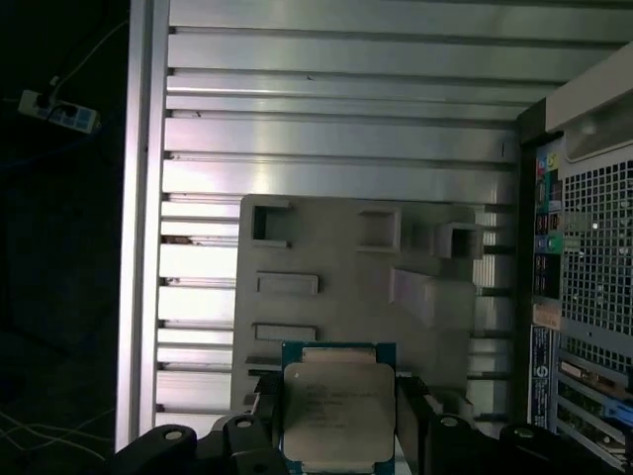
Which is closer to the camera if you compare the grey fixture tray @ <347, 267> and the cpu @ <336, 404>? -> the cpu
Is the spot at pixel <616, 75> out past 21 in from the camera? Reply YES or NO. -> NO
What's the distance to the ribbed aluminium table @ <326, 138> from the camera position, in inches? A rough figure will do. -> 14 in
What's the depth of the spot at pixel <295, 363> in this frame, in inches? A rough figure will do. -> 6 in
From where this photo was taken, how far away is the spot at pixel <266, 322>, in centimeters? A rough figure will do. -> 36 cm
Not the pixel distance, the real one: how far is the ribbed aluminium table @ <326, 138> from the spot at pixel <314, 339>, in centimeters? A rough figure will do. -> 19 cm
